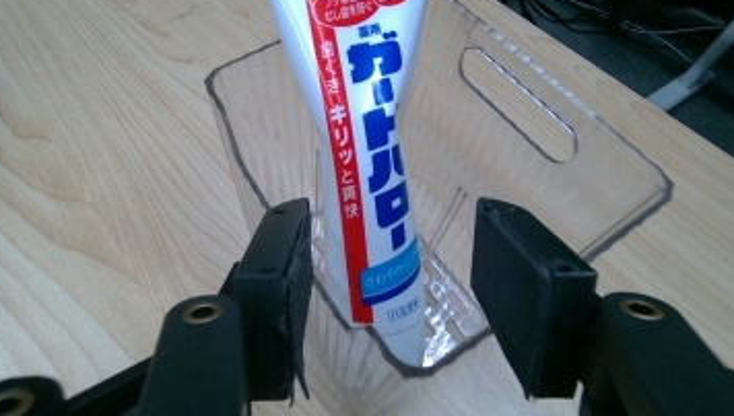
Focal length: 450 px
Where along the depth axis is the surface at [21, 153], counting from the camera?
23.5 centimetres
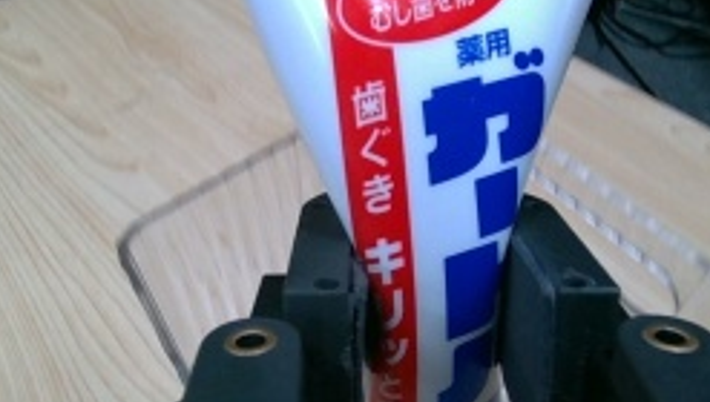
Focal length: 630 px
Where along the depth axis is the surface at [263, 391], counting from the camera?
6.1 centimetres
